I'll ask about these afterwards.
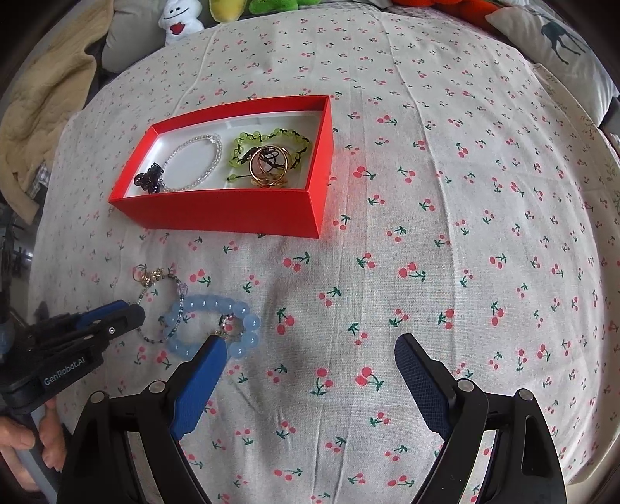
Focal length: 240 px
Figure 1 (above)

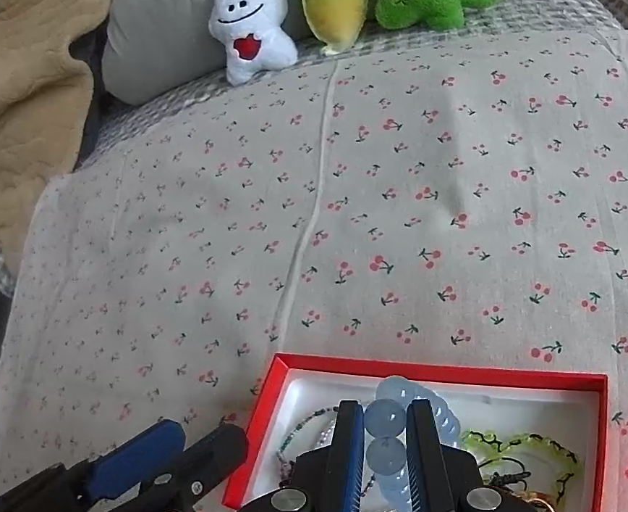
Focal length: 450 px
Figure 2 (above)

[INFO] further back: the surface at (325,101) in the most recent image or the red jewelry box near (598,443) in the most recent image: The surface at (325,101) in the most recent image
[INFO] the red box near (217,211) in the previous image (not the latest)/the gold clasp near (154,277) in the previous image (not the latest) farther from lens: The gold clasp
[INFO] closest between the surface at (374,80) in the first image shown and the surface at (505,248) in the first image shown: The surface at (505,248) in the first image shown
